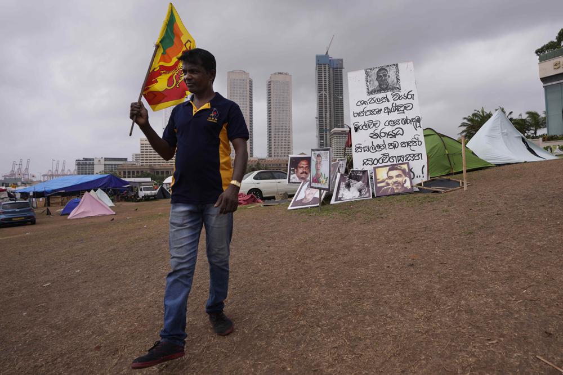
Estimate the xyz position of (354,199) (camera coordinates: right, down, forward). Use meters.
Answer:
(1.85, 0.30, 7.20)

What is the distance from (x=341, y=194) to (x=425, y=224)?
3.28 m

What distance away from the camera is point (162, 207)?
15.7 m

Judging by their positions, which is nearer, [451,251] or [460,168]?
[451,251]

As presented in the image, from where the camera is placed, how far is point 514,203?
4.47 meters

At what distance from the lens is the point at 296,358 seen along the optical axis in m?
1.65

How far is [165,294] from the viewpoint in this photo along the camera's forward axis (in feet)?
5.48

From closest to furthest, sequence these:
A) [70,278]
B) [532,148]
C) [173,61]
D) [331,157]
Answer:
[173,61] < [70,278] < [331,157] < [532,148]

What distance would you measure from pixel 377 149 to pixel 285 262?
5.34m

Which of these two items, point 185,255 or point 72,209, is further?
point 72,209

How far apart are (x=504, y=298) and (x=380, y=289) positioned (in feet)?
2.73

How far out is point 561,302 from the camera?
6.15ft

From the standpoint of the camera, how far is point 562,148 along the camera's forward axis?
18984 mm

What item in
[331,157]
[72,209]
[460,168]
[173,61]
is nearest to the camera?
[173,61]

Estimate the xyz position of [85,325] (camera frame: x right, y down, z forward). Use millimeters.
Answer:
(-1576, 1108, 2281)

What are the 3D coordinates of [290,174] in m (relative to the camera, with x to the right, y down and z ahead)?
(0.31, -0.45, 9.56)

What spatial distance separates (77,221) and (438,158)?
45.8 feet

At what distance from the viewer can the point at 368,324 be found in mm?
1898

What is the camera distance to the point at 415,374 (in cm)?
143

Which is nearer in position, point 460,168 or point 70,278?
point 70,278

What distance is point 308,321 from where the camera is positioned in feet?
6.57

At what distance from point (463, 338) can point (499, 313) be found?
400mm

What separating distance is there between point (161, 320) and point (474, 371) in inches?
82.0
